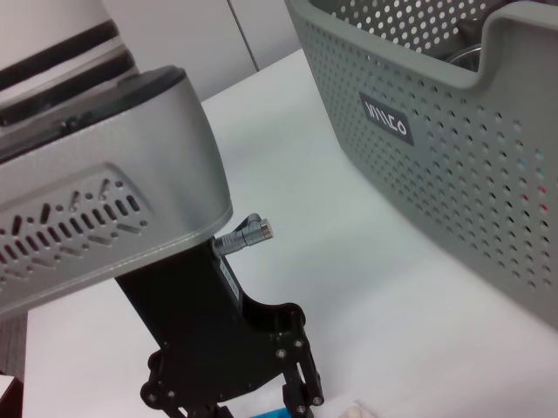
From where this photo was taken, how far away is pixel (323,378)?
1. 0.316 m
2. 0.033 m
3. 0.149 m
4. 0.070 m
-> 1. 0.316 m
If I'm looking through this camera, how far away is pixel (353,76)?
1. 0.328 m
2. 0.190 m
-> 1. 0.328 m
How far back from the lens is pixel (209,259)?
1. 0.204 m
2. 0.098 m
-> 1. 0.204 m
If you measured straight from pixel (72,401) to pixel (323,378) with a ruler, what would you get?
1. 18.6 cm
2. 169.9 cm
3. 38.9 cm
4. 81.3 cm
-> 1. 18.6 cm
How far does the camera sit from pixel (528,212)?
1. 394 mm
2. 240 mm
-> 2. 240 mm
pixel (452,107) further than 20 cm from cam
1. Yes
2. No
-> 1. Yes
